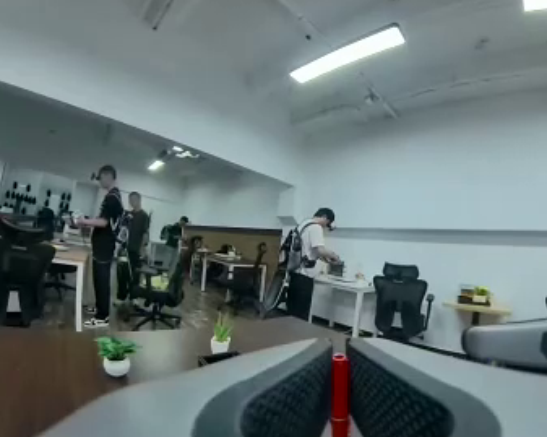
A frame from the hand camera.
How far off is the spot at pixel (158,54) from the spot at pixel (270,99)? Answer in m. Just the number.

1.767

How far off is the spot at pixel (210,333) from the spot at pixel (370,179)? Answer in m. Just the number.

2.868

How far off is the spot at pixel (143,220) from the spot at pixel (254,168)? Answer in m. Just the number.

1.742

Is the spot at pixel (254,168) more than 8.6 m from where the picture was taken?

no

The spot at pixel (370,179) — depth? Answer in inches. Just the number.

122.3

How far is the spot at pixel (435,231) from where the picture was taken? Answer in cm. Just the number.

240.0

